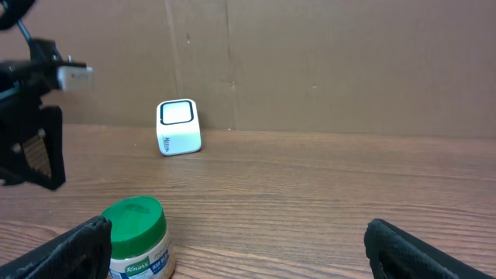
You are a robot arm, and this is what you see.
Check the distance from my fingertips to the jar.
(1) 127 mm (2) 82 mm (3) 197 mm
(3)
